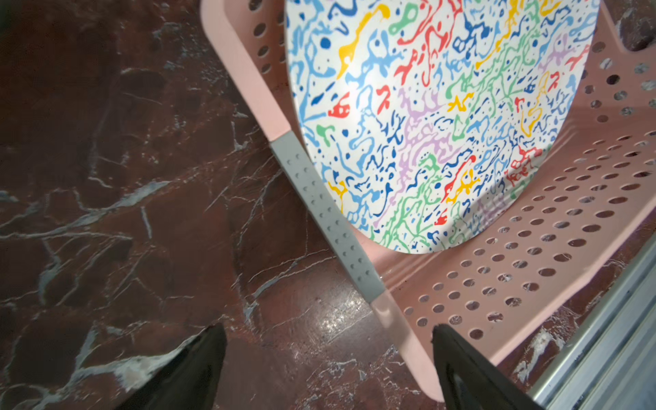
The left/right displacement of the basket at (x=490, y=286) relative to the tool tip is 10.9 cm right.
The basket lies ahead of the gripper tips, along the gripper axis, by 5.1 cm.
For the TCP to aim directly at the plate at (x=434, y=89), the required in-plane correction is 7.1 cm right and 8.3 cm up.
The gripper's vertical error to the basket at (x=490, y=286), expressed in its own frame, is 2.7 cm down.
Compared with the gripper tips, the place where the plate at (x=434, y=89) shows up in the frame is higher.
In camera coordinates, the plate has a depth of 15.3 cm.
